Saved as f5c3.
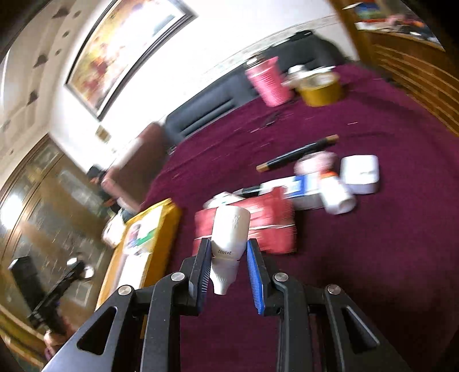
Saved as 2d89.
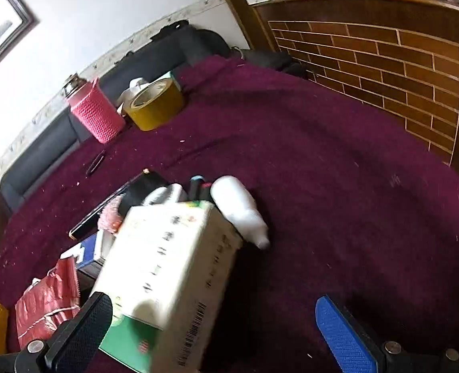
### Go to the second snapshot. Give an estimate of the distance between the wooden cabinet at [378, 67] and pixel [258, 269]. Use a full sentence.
Measured in 3D, the distance from the wooden cabinet at [378, 67] to pixel [258, 269] is 823 mm.

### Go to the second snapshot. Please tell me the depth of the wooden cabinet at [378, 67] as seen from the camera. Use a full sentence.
Relative to the camera, the wooden cabinet at [378, 67] sits at a depth of 641 mm.

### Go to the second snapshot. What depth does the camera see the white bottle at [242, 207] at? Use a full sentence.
The image puts the white bottle at [242, 207] at a depth of 180 mm.

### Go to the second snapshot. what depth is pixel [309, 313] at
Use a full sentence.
The camera's distance to pixel [309, 313] comes out to 127 mm.

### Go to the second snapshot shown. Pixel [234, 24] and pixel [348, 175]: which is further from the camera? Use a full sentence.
Of the two, pixel [234, 24] and pixel [348, 175], the farther is pixel [234, 24].

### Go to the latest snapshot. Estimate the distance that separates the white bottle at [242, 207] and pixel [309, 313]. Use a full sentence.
The white bottle at [242, 207] and pixel [309, 313] sit about 88 mm from each other.

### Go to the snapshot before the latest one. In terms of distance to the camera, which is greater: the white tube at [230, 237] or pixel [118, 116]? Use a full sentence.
Comparing pixel [118, 116] and the white tube at [230, 237], the more distant object is pixel [118, 116].

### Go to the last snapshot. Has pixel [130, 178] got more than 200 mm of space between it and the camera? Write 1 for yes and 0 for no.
1

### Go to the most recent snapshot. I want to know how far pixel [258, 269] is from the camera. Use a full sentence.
The z-distance from the camera to pixel [258, 269] is 163 mm.

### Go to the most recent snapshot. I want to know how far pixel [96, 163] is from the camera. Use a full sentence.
Pixel [96, 163] has a depth from the camera of 448 mm.

